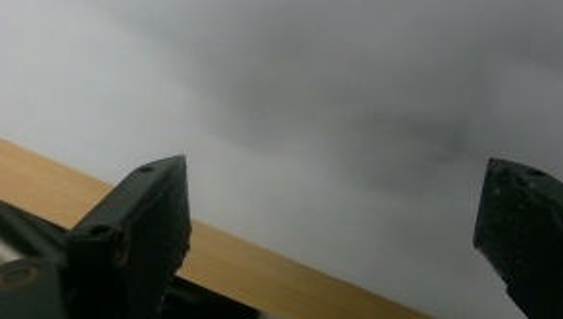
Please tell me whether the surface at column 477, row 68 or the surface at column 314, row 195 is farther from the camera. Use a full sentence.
Of the two, the surface at column 477, row 68 and the surface at column 314, row 195, the farther is the surface at column 314, row 195.
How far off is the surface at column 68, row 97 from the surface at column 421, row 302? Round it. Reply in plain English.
Straight-line distance, the surface at column 421, row 302 to the surface at column 68, row 97: 6 inches.
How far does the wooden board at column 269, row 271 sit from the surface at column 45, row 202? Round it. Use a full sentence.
The direct distance between the surface at column 45, row 202 and the wooden board at column 269, row 271 works out to 4 inches.
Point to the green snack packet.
The camera can't see the green snack packet from here.
